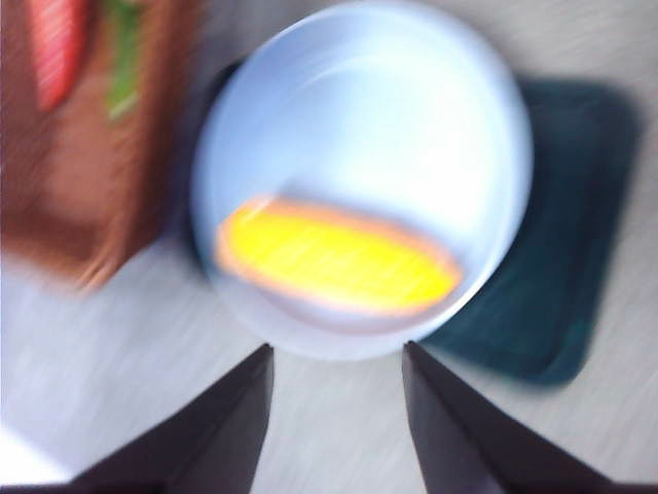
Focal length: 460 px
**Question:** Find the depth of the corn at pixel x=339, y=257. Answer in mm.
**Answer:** about 244 millimetres

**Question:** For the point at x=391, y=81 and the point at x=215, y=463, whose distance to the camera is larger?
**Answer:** the point at x=391, y=81

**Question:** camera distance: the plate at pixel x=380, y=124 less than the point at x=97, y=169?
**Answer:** yes

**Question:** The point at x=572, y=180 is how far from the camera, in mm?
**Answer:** about 235 millimetres

